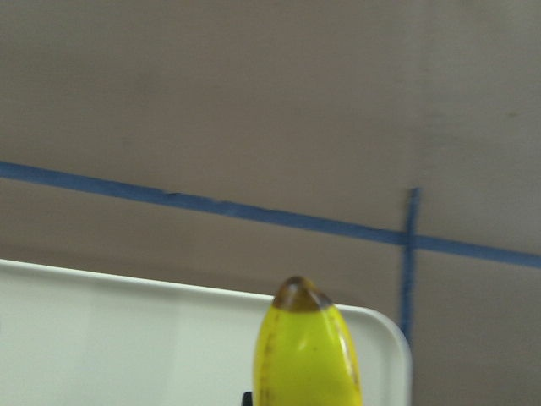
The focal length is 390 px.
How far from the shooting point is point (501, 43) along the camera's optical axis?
341mm

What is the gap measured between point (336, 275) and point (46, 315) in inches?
7.57

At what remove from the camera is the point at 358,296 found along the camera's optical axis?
11.45 inches

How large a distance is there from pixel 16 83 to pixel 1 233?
0.097 m

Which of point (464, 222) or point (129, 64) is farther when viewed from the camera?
point (464, 222)

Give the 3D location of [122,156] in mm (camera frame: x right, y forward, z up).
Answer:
(-99, 262, 32)

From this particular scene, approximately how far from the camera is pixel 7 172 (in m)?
0.246

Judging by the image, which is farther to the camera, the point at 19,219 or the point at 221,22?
the point at 221,22

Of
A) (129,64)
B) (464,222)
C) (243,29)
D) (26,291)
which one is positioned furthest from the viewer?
(464,222)

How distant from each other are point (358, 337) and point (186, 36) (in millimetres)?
248

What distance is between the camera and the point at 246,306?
0.267m

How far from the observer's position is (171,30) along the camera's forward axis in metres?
0.277

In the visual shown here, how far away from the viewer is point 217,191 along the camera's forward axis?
0.274m

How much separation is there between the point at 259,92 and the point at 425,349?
230mm

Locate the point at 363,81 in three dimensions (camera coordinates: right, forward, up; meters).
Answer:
(0.072, 0.307, 0.096)

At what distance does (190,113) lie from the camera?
0.275m

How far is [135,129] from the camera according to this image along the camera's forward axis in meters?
0.266

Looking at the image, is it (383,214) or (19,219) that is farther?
(383,214)

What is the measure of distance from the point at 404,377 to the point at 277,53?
256mm

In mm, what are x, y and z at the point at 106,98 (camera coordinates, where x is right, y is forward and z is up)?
(-110, 263, 71)

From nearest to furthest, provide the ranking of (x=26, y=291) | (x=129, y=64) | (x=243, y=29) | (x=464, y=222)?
(x=26, y=291)
(x=129, y=64)
(x=243, y=29)
(x=464, y=222)

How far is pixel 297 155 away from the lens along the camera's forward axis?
0.290 metres

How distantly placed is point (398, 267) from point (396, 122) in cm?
11.4
